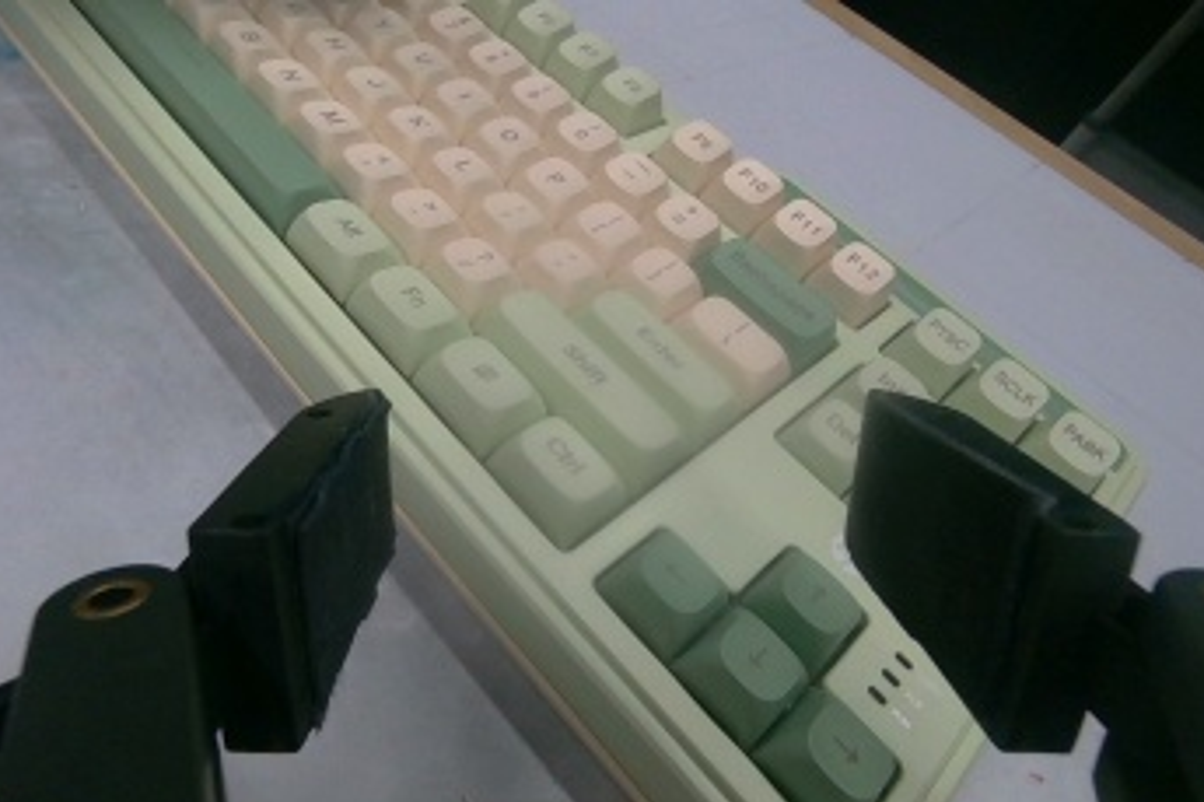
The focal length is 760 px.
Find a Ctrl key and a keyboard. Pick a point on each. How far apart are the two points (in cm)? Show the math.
Ctrl key: at (554, 474), depth ≈ 13.9 cm
Keyboard: at (495, 239), depth ≈ 17.8 cm
Offset in the image plane ≈ 5.4 cm
Depth offset = 17.8 − 13.9 = 3.9 cm
Straight-line distance = √(offset in the image plane² + depth offset²) = √(5.4² + 3.9²) = 6.7 cm
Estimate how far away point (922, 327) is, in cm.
18.5
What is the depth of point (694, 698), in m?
0.13
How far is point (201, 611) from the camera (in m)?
0.07
